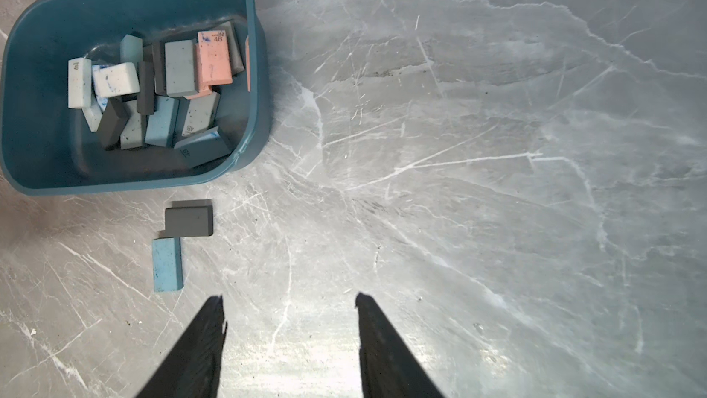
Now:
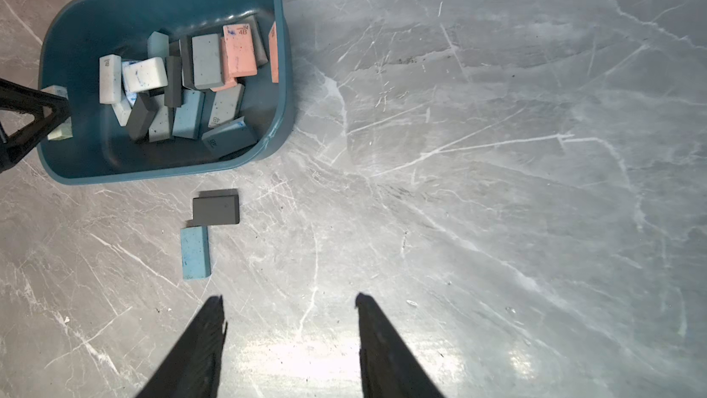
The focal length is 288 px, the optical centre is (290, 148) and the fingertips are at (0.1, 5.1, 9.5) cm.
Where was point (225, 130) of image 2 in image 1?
[198, 140]
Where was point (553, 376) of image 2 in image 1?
[517, 391]
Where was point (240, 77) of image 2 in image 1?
[214, 85]
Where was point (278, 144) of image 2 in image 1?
[253, 154]
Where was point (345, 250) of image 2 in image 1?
[319, 264]
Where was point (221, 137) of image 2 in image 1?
[194, 147]
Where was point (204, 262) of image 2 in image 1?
[176, 274]
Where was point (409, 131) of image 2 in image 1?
[384, 145]
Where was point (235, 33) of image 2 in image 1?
[210, 39]
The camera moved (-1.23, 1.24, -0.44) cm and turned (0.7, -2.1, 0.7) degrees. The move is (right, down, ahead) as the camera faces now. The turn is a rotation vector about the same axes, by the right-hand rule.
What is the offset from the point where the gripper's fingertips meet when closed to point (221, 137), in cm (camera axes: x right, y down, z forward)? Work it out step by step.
Same point in image 1: (194, 147)
Lens distortion: small
Without the rotation = (194, 147) rotated by (-0.7, 2.1, -0.7) degrees = (206, 152)
Parallax in x = 206 - 221 = -15 px
Pixels from centre = 206 - 290 = -84 px
Depth = (focal length * move right - pixels from centre * move ahead) / parallax = (288 * (-1.23) - (-84) * (-0.44)) / (-15) = (-354.24 - 36.96) / (-15) = -391.2 / (-15) = 26.1 cm
Right of the camera = (x - centre x) * depth / focal length = (221 - 290) * 26.1 / 288 = -6.3 cm
Down from the camera = (y - centre y) * depth / focal length = (137 - 148) * 26.1 / 288 = -1.0 cm
Offset = (right, down, depth) - fingertips = (-6.3, -1.0, 26.1) - (0.1, 5.1, 9.5) = (-6.4, -6.1, 16.6) cm
Is that point where the fingertips would close? no
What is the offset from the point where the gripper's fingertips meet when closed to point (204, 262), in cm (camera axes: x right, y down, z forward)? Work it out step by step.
Same point in image 1: (176, 274)
Lens distortion: small
Without the rotation = (176, 274) rotated by (-0.7, 2.1, -0.7) degrees = (189, 278)
Parallax in y = 278 - 262 = 16 px
Pixels from centre = 278 - 148 = 130 px
Depth = (focal length * move down - pixels from centre * move ahead) / parallax = (288 * 1.24 - 130 * (-0.44)) / 16 = (357.12 - (-57.2)) / 16 = 414.32 / 16 = 25.9 cm
Right of the camera ≈ -7.8 cm
Down from the camera ≈ 9.5 cm
Offset = (right, down, depth) - fingertips = (-7.8, 9.5, 25.9) - (0.1, 5.1, 9.5) = (-7.9, 4.4, 16.4) cm
Is that point where the fingertips would close? no
